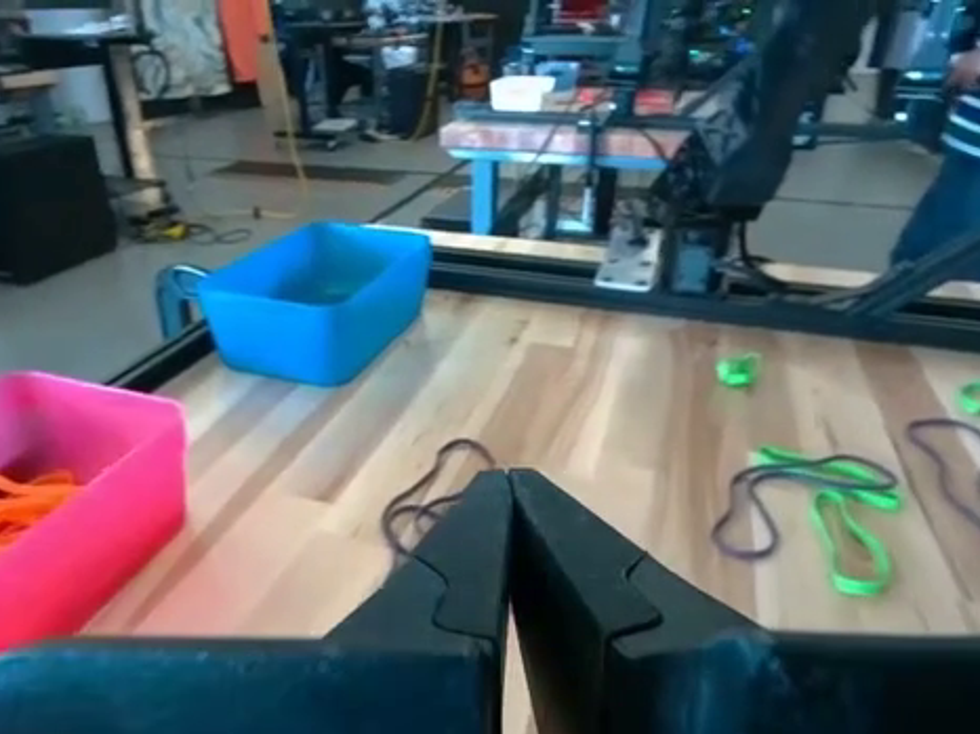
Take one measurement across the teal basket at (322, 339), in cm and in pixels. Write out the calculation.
True span ≈ 18.2 cm
Opposite edges: (198, 288), (417, 315)
Span in pixels = √((417 - 198)² + (315 - 288)²) = 221 px
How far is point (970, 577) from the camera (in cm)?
32.9
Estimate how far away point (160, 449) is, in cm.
33.0
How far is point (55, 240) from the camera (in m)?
3.187
